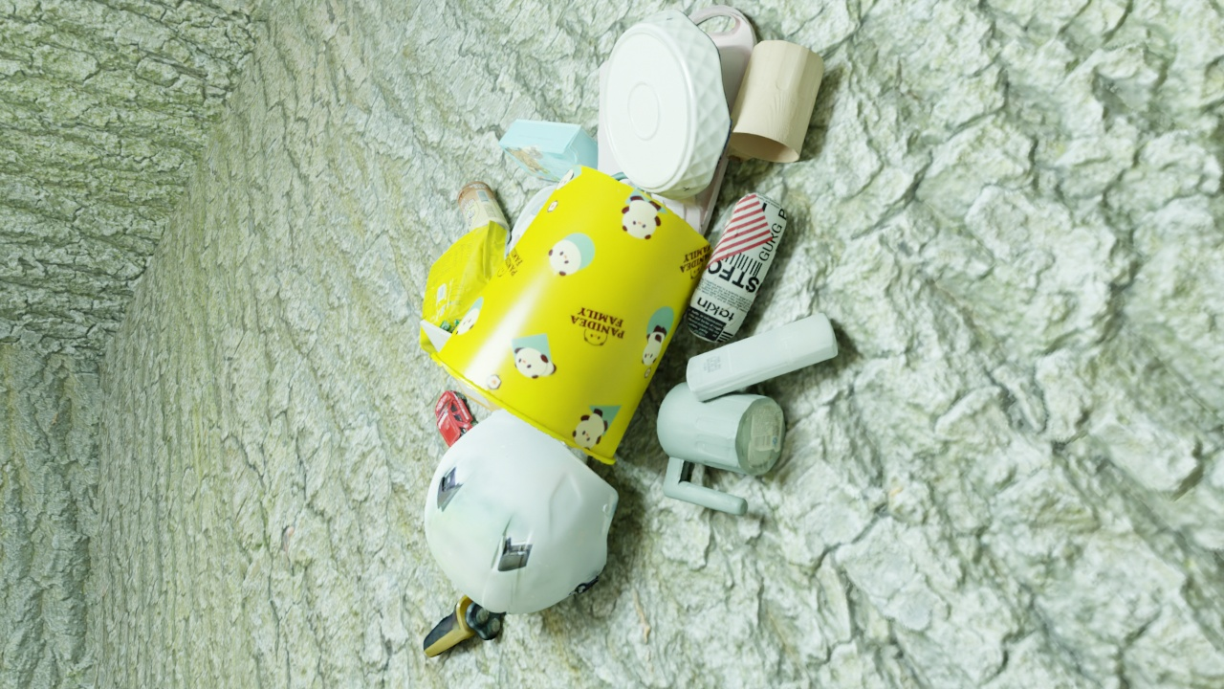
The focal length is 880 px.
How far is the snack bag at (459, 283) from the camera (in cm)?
129.1
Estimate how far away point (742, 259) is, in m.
0.907
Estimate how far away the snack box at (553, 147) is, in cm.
122.8
